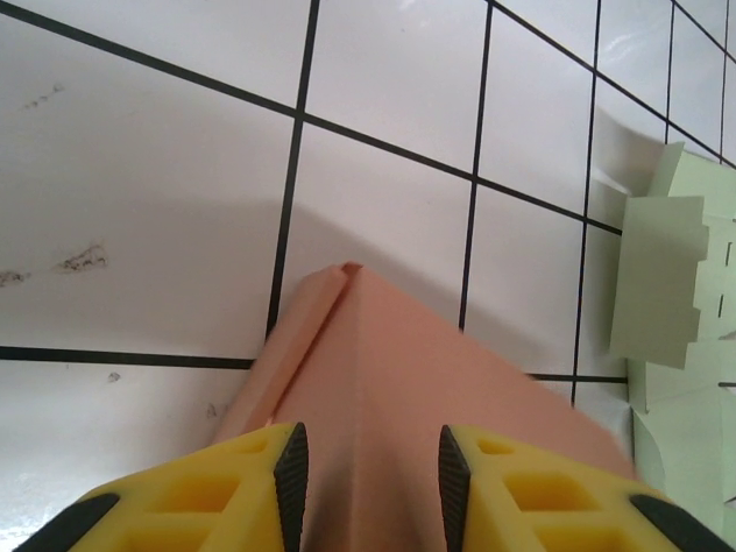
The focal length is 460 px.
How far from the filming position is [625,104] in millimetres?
322

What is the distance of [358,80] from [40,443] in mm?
177

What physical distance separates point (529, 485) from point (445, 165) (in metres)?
0.18

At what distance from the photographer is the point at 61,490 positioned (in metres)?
0.14

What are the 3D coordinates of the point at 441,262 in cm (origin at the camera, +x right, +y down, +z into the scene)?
(3.6, -0.7, 22.5)

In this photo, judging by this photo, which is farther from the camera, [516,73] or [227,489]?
[516,73]

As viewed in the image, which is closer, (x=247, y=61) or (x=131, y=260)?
(x=131, y=260)

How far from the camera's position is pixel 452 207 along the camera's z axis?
230 millimetres

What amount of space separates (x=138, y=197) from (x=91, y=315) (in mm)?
41

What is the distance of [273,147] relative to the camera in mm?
179

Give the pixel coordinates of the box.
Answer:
[393,368]

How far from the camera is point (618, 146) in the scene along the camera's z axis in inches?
12.45

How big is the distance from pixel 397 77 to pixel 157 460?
7.30 inches

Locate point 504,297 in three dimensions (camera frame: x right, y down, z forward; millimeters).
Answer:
(74, 12, 250)

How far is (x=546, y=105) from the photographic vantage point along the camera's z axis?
0.27 m

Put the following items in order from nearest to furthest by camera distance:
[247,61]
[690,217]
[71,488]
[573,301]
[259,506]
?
[259,506], [71,488], [247,61], [690,217], [573,301]

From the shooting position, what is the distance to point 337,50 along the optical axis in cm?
19.5

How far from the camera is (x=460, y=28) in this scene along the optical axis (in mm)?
235
